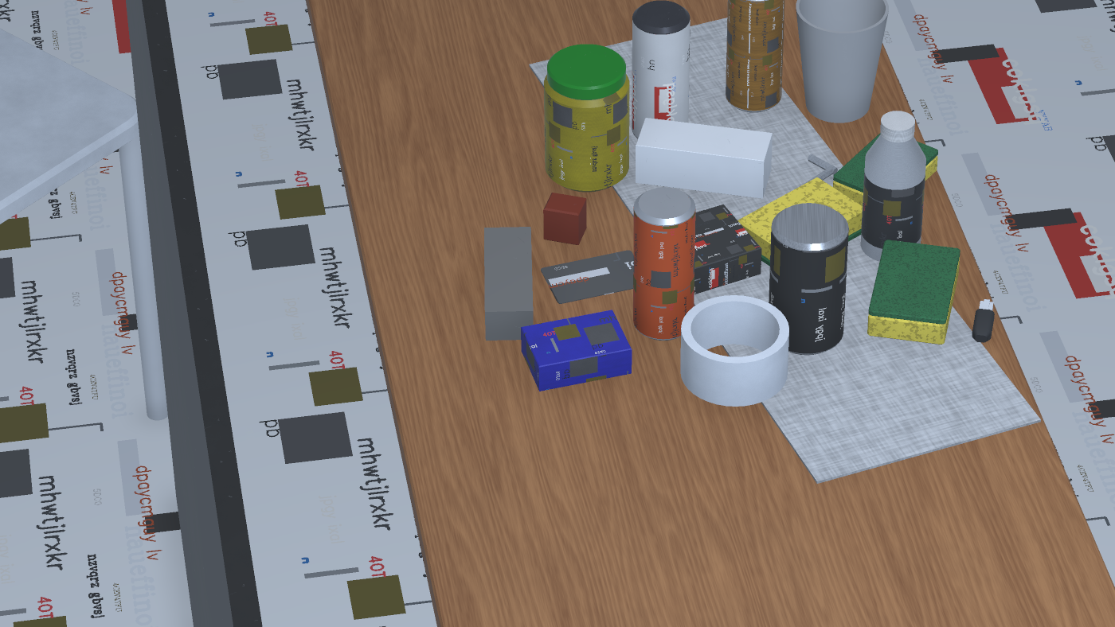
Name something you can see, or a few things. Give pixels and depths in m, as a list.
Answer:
- cup (840,55): 3.354 m
- can (810,274): 3.081 m

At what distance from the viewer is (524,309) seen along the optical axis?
10.325ft

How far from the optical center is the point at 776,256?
3.091 meters

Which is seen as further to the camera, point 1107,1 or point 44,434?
point 1107,1

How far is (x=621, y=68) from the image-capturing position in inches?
128.94

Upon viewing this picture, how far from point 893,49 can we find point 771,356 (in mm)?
2080

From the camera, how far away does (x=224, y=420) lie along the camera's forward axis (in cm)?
269.4

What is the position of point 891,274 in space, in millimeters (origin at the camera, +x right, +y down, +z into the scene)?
(294, -35, 3182)

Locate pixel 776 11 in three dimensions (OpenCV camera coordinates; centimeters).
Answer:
(20.3, -28.0, 335.5)

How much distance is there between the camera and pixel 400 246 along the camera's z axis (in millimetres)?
3272

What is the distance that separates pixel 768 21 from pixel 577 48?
18.8 cm

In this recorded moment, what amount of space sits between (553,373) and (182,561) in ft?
4.180

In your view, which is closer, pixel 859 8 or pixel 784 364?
pixel 784 364

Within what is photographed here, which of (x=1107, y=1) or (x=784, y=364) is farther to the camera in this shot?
(x=1107, y=1)

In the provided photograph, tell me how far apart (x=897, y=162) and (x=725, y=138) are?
0.203 meters

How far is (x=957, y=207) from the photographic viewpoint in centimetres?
479.8

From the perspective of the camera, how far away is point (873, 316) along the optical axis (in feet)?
10.323

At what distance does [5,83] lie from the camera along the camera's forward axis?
424.2cm
